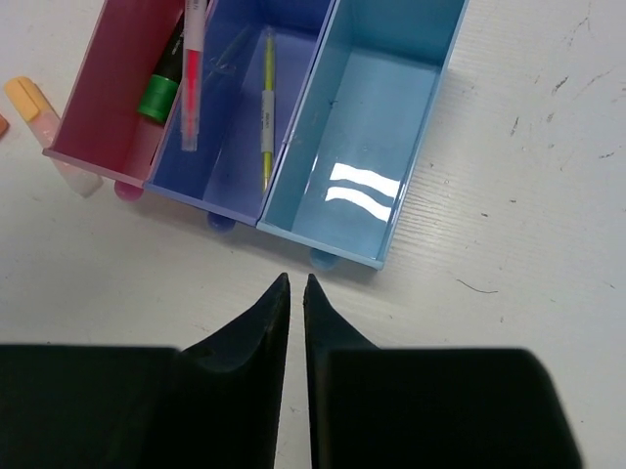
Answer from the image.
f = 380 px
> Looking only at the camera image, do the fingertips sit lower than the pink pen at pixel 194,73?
Yes.
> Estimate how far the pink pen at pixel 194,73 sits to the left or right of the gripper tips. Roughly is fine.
59mm left.
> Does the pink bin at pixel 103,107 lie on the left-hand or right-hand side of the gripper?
Left.
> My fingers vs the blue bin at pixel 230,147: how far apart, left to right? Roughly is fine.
59mm left.
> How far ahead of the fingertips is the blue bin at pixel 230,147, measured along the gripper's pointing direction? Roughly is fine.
163mm.
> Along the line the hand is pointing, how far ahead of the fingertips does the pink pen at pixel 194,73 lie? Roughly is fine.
117mm.
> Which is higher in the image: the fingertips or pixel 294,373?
The fingertips.
